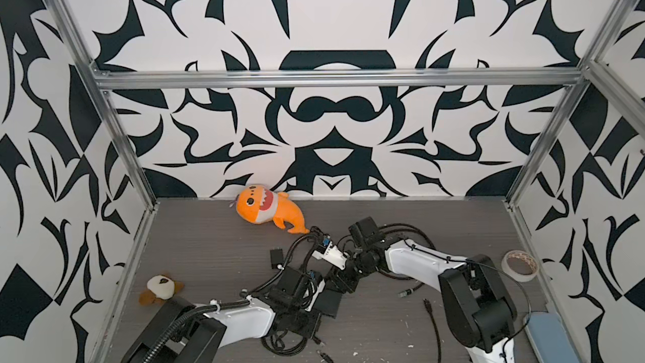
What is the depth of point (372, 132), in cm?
110.6
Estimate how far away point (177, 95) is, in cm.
101.0
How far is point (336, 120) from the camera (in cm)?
107.7
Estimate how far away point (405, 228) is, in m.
1.169
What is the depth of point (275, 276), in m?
0.787
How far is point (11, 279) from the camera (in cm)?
71.2
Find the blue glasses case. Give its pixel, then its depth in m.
(554, 350), 0.899 m
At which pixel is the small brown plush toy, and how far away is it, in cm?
(160, 287), 99.8 cm
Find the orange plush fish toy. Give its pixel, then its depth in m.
(254, 204), 1.109 m
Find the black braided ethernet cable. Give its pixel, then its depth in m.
(437, 355), 0.916 m
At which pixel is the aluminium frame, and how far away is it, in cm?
(101, 81), 95.4 cm
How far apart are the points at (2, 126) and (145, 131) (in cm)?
41.2
